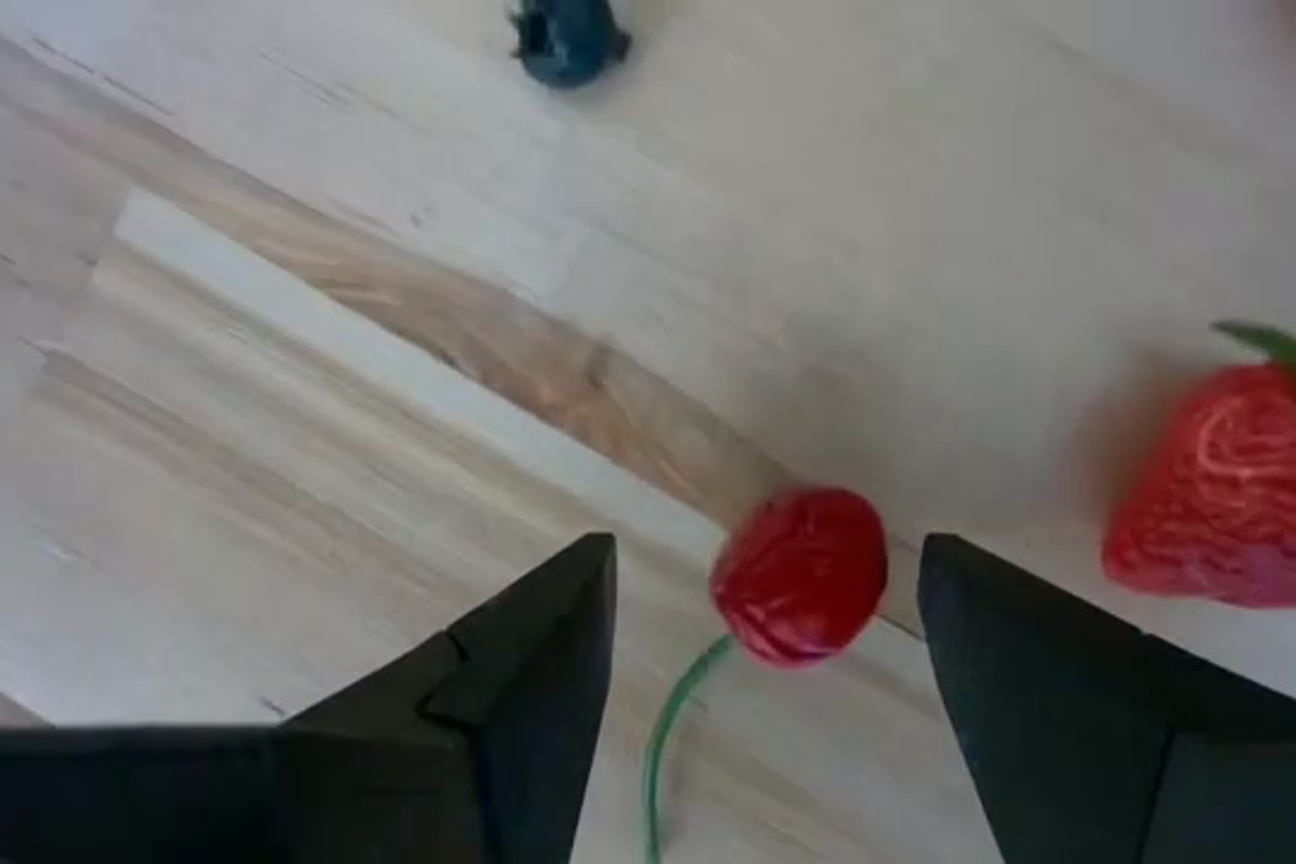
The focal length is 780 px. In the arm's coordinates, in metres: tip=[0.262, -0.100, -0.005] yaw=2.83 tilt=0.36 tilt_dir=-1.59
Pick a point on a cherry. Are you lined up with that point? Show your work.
Cherry: at (802, 572)
Going straight down, the gripper lands at: (785, 574)
Gap right in the image ≈ 0.003 m
Gap up in the image ≈ 0.001 m
Image right, in the arm's axes = (cos(yaw), sin(yaw)) = (cos(2.83), sin(2.83)) = (-0.952, 0.307)
Image up, in the arm's axes = (-sin(yaw), cos(yaw)) = (-0.307, -0.952)
Move = gap right × image right + gap up × image up = 0.003 × (-0.952, 0.307) + 0.001 × (-0.307, -0.952) = (-0.003, 0.000) m
Target = tip + move = (0.262, -0.100) + (-0.003, 0.000) = (0.259, -0.100) m
Distance to move = √((-0.003)² + 0.000²) = 0.003 m
Lined up (within 0.02 m)? 0.003 < 0.02, so yes
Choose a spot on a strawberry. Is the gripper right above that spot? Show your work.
Strawberry: at (1249, 488)
Going straight down, the gripper lands at: (785, 574)
Gap right in the image ≈ 0.056 m
Gap up in the image ≈ 0.013 m
Image right, in the arm's axes = (cos(yaw), sin(yaw)) = (cos(2.83), sin(2.83)) = (-0.952, 0.307)
Image up, in the arm's axes = (-sin(yaw), cos(yaw)) = (-0.307, -0.952)
Move = gap right × image right + gap up × image up = 0.056 × (-0.952, 0.307) + 0.013 × (-0.307, -0.952) = (-0.057, 0.005) m
Target = tip + move = (0.262, -0.100) + (-0.057, 0.005) = (0.205, -0.095) m
Distance to move = √((-0.057)² + 0.005²) = 0.057 m
Lined up (within 0.02 m)? 0.057 ≥ 0.02, so no
